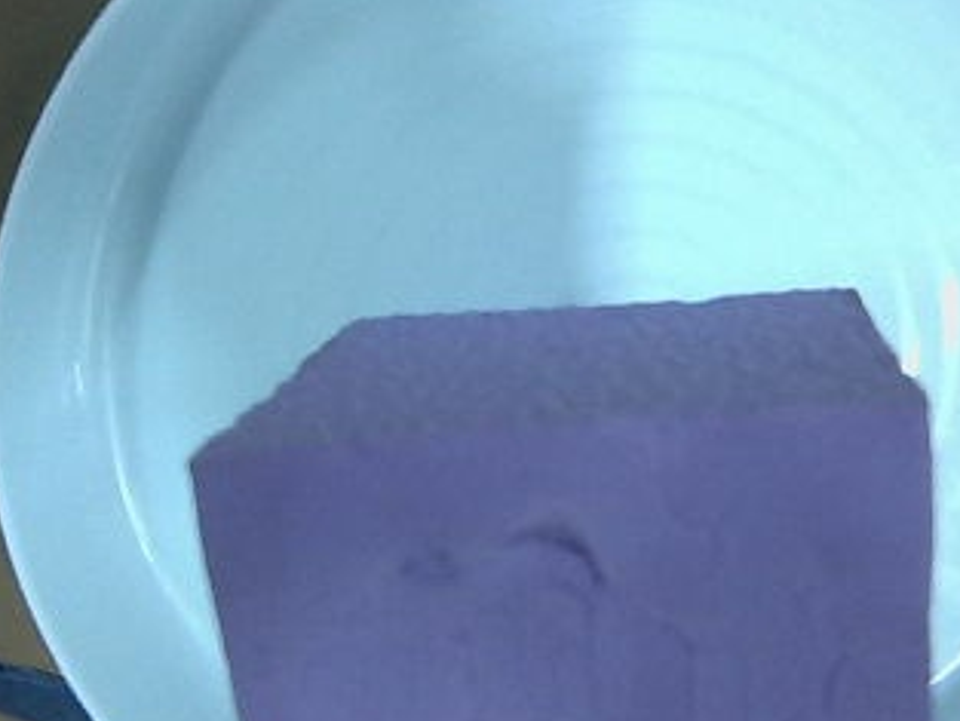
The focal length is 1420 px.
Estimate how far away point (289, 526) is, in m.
0.116
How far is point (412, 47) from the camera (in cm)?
22.3
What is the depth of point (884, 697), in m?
0.117
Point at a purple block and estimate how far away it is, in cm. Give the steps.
Pixel: (572, 581)
Edge pixels: (227, 653), (923, 646)
Size in the image = √((923 − 227)² + (653 − 646)²) = 696 px
Physical size ≈ 5.8 cm
Distance = focal length × physical size / size in the image = 1420 × 5.8 / 696 = 11.8 cm
